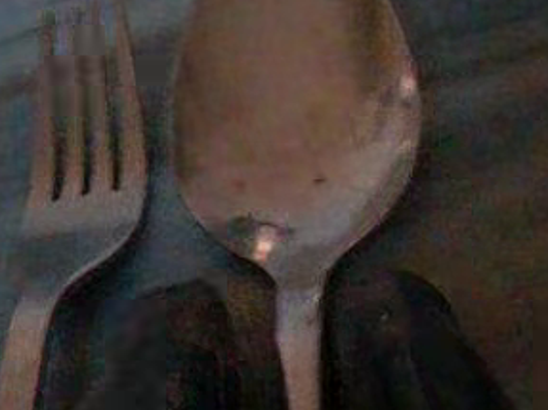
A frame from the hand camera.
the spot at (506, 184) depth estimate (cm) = 11.3
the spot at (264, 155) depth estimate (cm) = 12.7
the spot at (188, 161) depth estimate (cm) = 12.9
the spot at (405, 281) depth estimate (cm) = 10.3
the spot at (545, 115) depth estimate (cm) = 12.2
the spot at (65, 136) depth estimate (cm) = 13.7
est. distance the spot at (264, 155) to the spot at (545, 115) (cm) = 4.3
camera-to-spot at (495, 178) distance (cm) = 11.4
